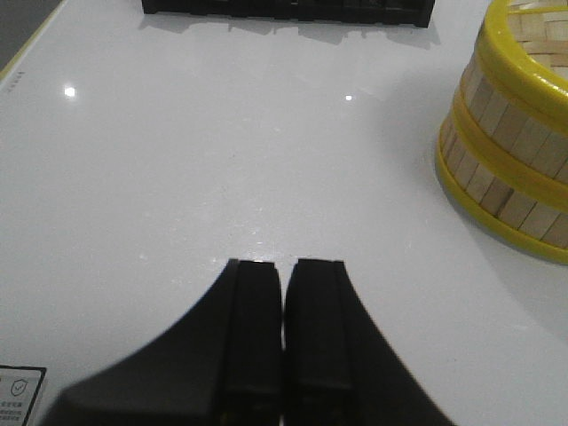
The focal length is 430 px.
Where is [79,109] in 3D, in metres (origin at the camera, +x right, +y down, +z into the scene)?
(-0.225, -0.092, 0.481)

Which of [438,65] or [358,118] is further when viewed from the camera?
[438,65]

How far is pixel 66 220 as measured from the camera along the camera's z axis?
1.240 feet

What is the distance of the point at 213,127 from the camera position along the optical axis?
46.6cm

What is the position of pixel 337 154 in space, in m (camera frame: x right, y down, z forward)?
(0.054, -0.039, 0.444)

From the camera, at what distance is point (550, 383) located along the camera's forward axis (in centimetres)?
29.8

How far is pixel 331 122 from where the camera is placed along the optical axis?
18.81 inches

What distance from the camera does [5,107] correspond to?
1.573 ft

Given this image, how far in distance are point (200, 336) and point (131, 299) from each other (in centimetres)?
27.6

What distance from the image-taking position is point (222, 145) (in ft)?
1.47

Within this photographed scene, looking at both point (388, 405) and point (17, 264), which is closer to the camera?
point (388, 405)

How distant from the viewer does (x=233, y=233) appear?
374 millimetres

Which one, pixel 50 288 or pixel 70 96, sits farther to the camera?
pixel 70 96

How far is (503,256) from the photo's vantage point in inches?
14.46

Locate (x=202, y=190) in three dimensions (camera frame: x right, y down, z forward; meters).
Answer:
(-0.076, -0.003, 0.406)

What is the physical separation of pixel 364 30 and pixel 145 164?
1.210 ft

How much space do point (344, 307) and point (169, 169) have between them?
1.167ft

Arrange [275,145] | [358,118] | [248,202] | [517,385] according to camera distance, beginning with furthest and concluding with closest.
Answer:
[358,118], [275,145], [248,202], [517,385]

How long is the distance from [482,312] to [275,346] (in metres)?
0.30

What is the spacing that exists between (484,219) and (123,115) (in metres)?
0.38

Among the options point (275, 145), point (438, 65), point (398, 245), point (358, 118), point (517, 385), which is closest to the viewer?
point (517, 385)

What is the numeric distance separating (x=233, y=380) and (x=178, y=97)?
46.5 cm

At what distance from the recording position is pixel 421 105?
0.50 m
